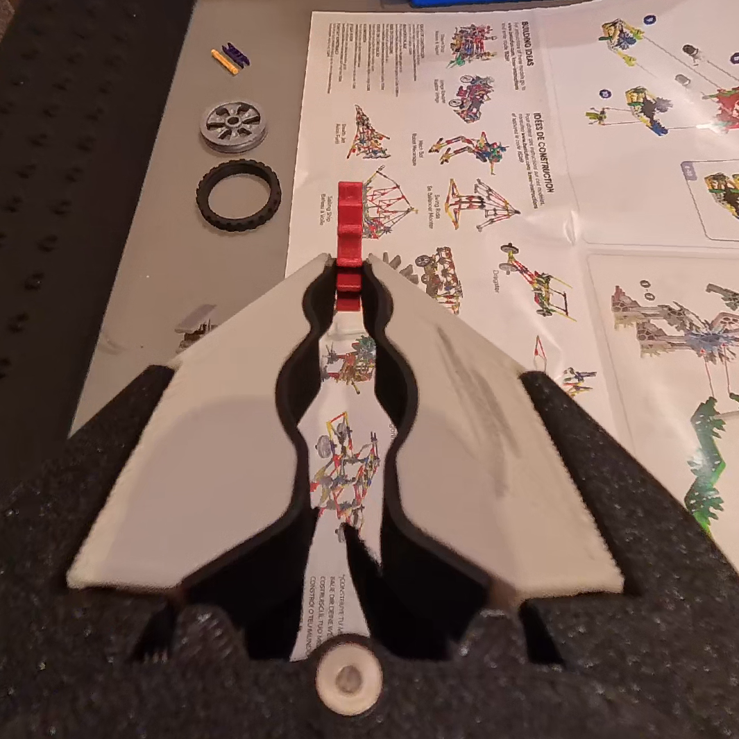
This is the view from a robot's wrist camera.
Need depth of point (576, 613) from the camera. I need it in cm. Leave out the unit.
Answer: 6.4
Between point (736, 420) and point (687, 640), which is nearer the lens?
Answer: point (687, 640)
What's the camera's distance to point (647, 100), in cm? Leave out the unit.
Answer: 31.7
